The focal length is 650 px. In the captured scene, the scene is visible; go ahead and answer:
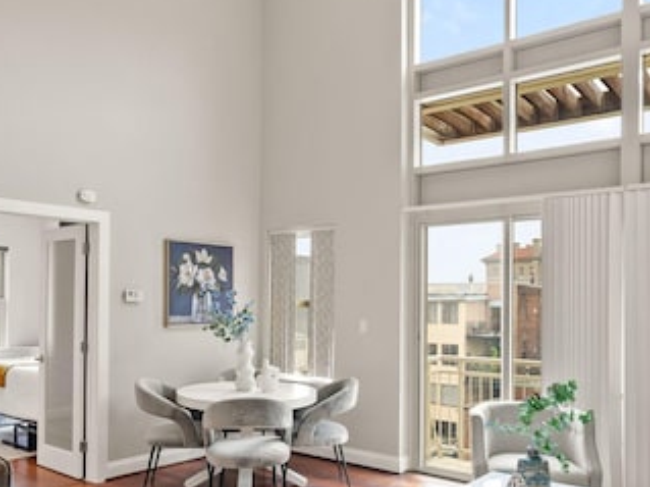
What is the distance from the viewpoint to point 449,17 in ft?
18.2

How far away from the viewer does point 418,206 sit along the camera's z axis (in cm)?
550

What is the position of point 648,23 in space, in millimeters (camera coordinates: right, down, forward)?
(2266, -1538, 4495)

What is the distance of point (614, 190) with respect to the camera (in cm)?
443

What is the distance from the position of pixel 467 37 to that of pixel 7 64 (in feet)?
11.8

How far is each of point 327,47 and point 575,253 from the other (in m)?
3.01

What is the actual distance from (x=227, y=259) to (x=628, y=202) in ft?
11.5

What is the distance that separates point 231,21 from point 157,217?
7.03 feet

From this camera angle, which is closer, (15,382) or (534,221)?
(534,221)

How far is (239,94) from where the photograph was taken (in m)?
6.40

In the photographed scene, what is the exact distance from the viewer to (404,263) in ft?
18.0

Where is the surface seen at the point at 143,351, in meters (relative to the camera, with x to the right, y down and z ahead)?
(-1.54, 0.92, 5.49)

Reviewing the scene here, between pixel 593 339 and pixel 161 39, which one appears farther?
pixel 161 39

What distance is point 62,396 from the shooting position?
18.0 ft

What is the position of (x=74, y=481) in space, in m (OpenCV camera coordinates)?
(-1.99, 1.89, 5.14)

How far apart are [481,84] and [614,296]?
1991 millimetres

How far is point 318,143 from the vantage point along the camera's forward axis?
6.09m

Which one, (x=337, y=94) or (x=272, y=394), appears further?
(x=337, y=94)

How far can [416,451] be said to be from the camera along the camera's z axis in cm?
548

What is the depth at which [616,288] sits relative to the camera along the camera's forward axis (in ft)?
14.5

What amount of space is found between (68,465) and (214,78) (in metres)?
3.65
